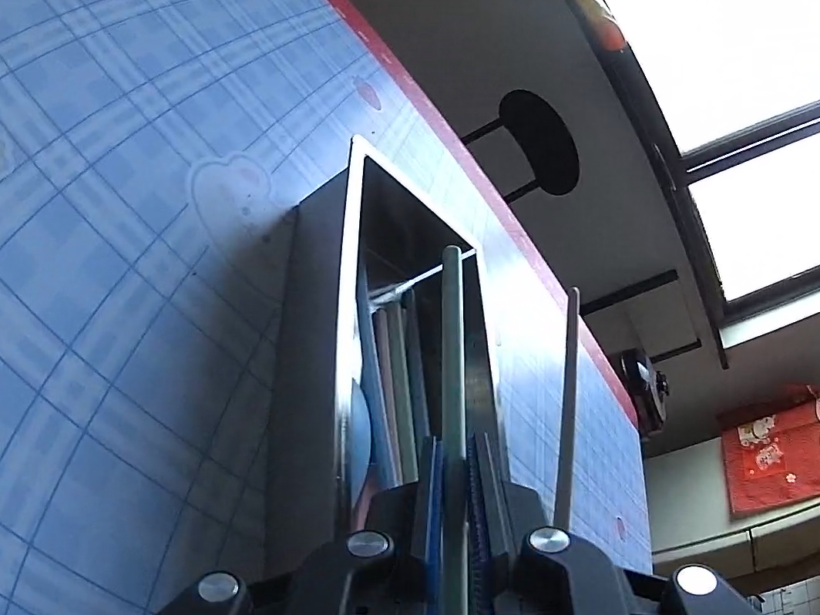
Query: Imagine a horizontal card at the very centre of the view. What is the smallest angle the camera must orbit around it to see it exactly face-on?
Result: roughly 58 degrees
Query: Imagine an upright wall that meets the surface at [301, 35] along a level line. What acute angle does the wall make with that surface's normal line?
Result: roughly 0 degrees
